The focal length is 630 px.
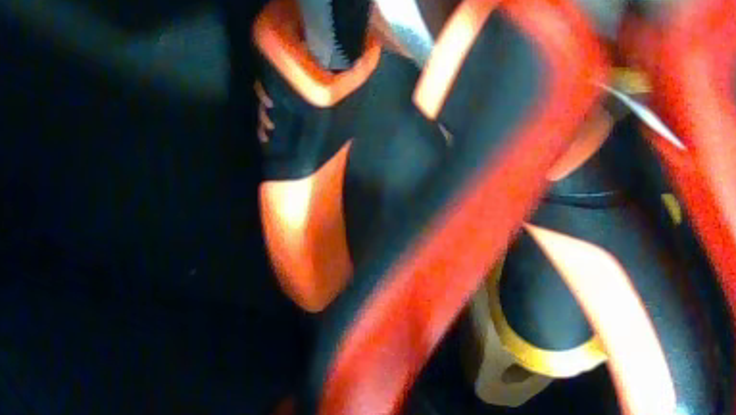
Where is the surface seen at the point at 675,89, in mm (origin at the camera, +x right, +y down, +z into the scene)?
(35, -13, 72)

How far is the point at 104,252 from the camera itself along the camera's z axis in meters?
0.131

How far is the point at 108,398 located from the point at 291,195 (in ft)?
0.167

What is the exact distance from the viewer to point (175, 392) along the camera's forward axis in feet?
0.409

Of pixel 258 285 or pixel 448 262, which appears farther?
pixel 258 285

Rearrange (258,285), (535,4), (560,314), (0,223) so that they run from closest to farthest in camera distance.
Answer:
(535,4) < (560,314) < (0,223) < (258,285)

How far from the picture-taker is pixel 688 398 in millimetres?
86

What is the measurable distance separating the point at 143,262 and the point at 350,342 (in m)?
0.072

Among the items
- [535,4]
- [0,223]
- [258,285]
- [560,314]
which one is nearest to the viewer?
[535,4]

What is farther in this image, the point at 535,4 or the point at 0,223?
the point at 0,223

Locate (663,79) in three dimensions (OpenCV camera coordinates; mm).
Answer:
(34, -15, 72)

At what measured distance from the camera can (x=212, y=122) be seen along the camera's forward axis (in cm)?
12.0

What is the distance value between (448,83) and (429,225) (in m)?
0.018

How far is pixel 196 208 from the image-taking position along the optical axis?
5.13 inches

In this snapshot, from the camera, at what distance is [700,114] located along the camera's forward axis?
0.234 feet

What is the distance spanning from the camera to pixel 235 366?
140 millimetres

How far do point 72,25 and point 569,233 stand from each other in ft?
0.281

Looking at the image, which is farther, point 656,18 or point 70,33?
point 70,33

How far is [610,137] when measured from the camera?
78 millimetres

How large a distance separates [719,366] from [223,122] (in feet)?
0.301

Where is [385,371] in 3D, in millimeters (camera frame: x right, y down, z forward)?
(2, 21, 80)

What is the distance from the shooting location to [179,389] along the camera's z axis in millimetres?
126

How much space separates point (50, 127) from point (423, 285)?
0.077 meters
